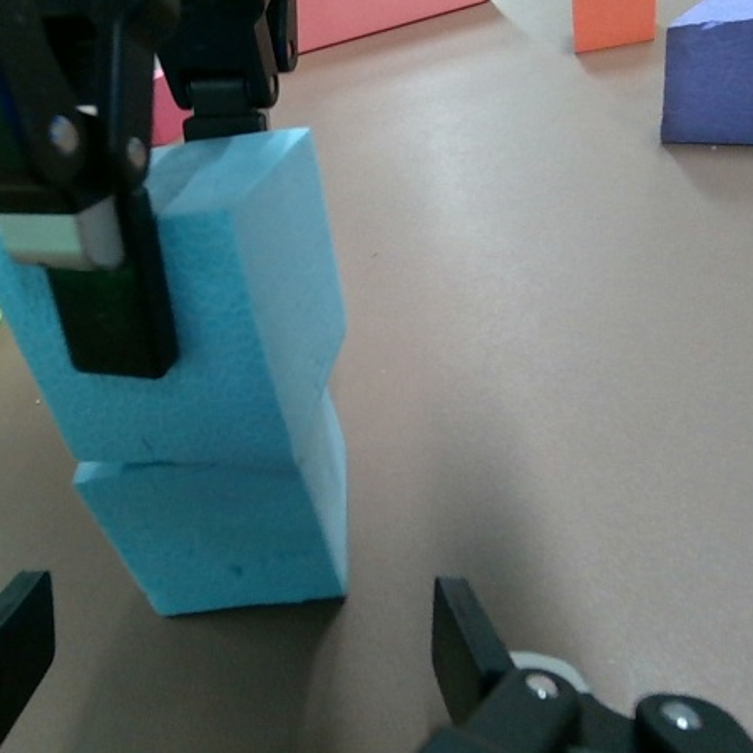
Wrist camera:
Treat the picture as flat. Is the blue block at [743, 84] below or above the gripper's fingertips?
The blue block at [743, 84] appears above the gripper's fingertips in the picture.

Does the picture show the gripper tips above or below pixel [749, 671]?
In the picture, the gripper tips are above pixel [749, 671].

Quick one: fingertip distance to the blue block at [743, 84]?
Around 34.1 centimeters to the blue block at [743, 84].

